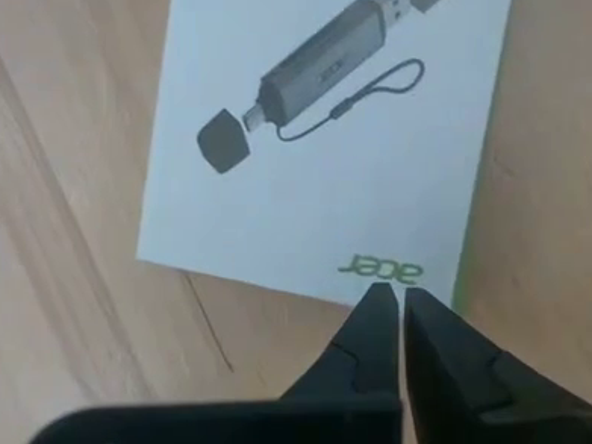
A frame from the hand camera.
Depth of the black card reader near x=323, y=129 from the viewer?
12.1 centimeters

How much is the distance from the black card reader near x=323, y=129 to the spot at x=280, y=385?
7.6 centimeters

In terms of depth, which comes first from the camera: the spot at x=347, y=97 or the spot at x=243, y=365?
the spot at x=347, y=97

